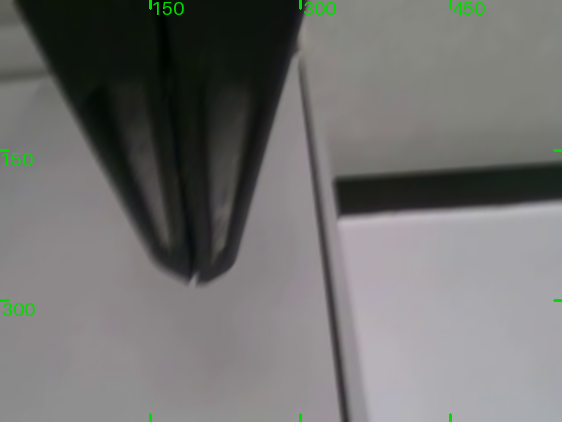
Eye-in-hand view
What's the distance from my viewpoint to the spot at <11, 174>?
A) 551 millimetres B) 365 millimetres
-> B) 365 millimetres
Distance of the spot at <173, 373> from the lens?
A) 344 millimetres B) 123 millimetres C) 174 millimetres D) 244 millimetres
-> D) 244 millimetres
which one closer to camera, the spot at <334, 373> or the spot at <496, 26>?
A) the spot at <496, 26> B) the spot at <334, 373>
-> B) the spot at <334, 373>
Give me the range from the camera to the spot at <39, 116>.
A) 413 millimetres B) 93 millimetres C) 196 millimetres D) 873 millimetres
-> A) 413 millimetres
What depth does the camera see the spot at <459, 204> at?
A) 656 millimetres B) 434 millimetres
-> A) 656 millimetres
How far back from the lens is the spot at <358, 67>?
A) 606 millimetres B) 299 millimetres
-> A) 606 millimetres
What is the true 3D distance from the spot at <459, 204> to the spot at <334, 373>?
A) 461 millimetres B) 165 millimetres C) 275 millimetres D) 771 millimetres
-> A) 461 millimetres
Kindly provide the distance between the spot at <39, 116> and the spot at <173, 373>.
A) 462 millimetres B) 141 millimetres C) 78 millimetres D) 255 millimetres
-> D) 255 millimetres
